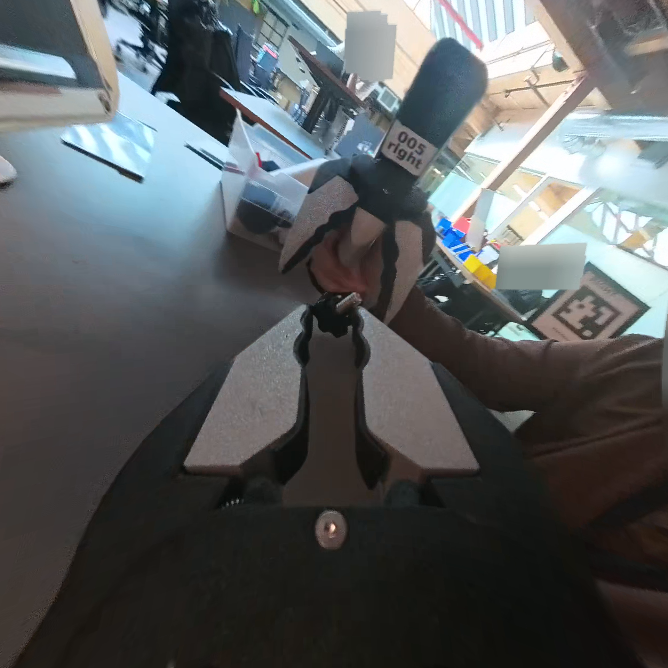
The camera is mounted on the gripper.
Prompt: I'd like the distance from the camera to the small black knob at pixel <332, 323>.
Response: Its depth is about 14.0 centimeters.

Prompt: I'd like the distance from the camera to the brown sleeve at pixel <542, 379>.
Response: Its depth is about 40.7 centimeters.

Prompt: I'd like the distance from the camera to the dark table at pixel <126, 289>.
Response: Its depth is about 21.6 centimeters.

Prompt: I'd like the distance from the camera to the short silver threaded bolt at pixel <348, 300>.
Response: Its depth is about 13.5 centimeters.

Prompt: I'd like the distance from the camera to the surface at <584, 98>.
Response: Its depth is about 368.6 centimeters.

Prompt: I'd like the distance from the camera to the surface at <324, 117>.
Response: Its depth is about 316.2 centimeters.

